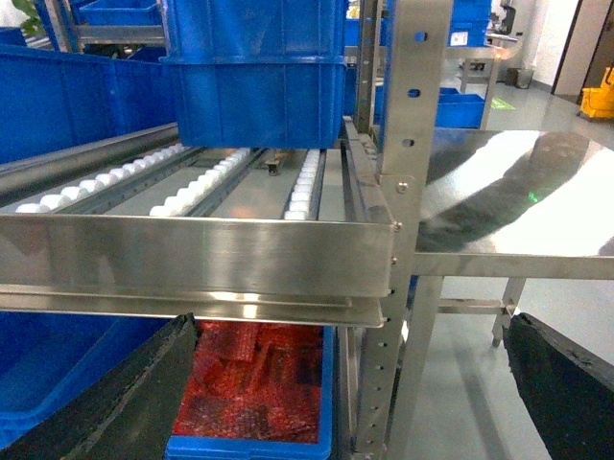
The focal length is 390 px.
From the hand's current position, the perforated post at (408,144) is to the right.
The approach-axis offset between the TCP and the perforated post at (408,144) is 13 inches.
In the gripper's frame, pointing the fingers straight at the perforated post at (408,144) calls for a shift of 3 inches right and 2 inches down.
